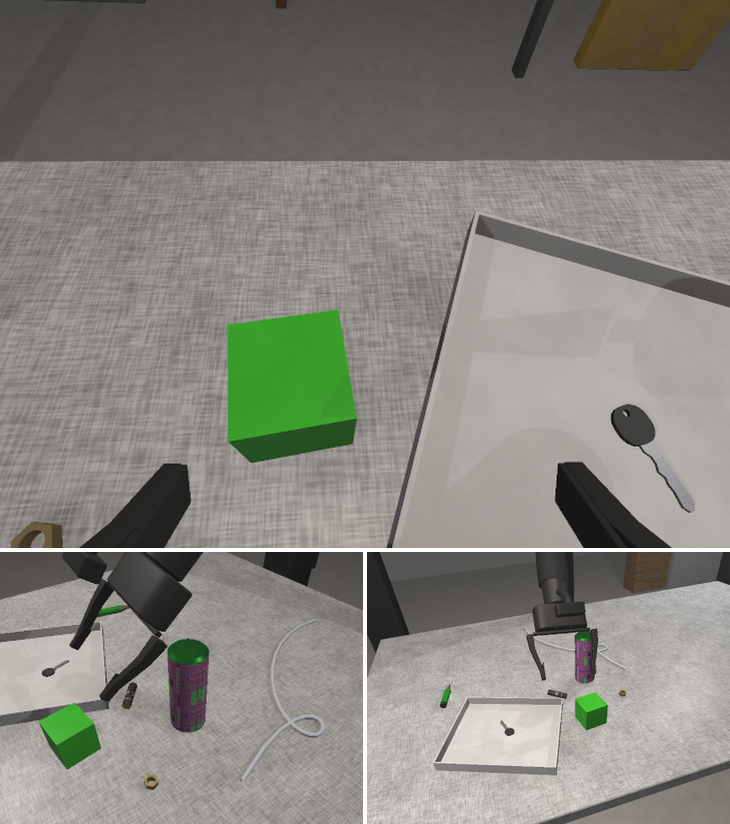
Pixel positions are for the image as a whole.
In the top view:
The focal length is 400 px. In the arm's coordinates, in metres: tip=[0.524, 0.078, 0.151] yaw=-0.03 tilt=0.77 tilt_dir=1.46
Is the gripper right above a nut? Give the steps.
Nut: pixel (37, 529)
Spot straight below the gripper: (358, 506)
Gap right in the image ≈ -0.143 m
Gap up in the image ≈ -0.009 m
Image right, in the arm's axes = (cos(yaw), sin(yaw)) = (cos(-0.03), sin(-0.03)) = (1.000, -0.030)
Image up, in the arm's axes = (-sin(yaw), cos(yaw)) = (0.030, 1.000)
Move = gap right · image right + gap up · image up = -0.143 · (1.000, -0.030) + (-0.009) · (0.030, 1.000) = (-0.143, -0.005) m
Target = tip + move = (0.524, 0.078) + (-0.143, -0.005) = (0.381, 0.073) m
Length of the move = √((-0.143)² + (-0.005)²) = 0.143 m
Lined up (within 0.02 m)? 0.143 ≥ 0.02, so no
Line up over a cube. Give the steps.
Cube: pixel (289, 386)
Spot straight below the gripper: (358, 506)
Gap right in the image ≈ -0.032 m
Gap up in the image ≈ 0.042 m
Image right, in the arm's axes = (cos(yaw), sin(yaw)) = (cos(-0.03), sin(-0.03)) = (1.000, -0.030)
Image up, in the arm's axes = (-sin(yaw), cos(yaw)) = (0.030, 1.000)
Move = gap right · image right + gap up · image up = -0.032 · (1.000, -0.030) + 0.042 · (0.030, 1.000) = (-0.031, 0.043) m
Target = tip + move = (0.524, 0.078) + (-0.031, 0.043) = (0.493, 0.121) m
Length of the move = √((-0.031)² + 0.043²) = 0.053 m
Lined up to begin with (within 0.02 m)? 0.053 ≥ 0.02, so no
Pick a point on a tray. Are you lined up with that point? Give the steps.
Tray: pixel (560, 391)
Spot straight below the gripper: (358, 506)
Gap right in the image ≈ 0.117 m
Gap up in the image ≈ 0.058 m
Image right, in the arm's axes = (cos(yaw), sin(yaw)) = (cos(-0.03), sin(-0.03)) = (1.000, -0.030)
Image up, in the arm's axes = (-sin(yaw), cos(yaw)) = (0.030, 1.000)
Move = gap right · image right + gap up · image up = 0.117 · (1.000, -0.030) + 0.058 · (0.030, 1.000) = (0.119, 0.054) m
Target = tip + move = (0.524, 0.078) + (0.119, 0.054) = (0.643, 0.132) m
Length of the move = √(0.119² + 0.054²) = 0.131 m
Lined up (within 0.02 m)? 0.131 ≥ 0.02, so no
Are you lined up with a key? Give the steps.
Key: pixel (643, 437)
Spot straight below the gripper: (358, 506)
Gap right in the image ≈ 0.155 m
Gap up in the image ≈ 0.032 m
Image right, in the arm's axes = (cos(yaw), sin(yaw)) = (cos(-0.03), sin(-0.03)) = (1.000, -0.030)
Image up, in the arm's axes = (-sin(yaw), cos(yaw)) = (0.030, 1.000)
Move = gap right · image right + gap up · image up = 0.155 · (1.000, -0.030) + 0.032 · (0.030, 1.000) = (0.156, 0.027) m
Target = tip + move = (0.524, 0.078) + (0.156, 0.027) = (0.680, 0.105) m
Length of the move = √(0.156² + 0.027²) = 0.158 m
Lined up (within 0.02 m)? 0.158 ≥ 0.02, so no
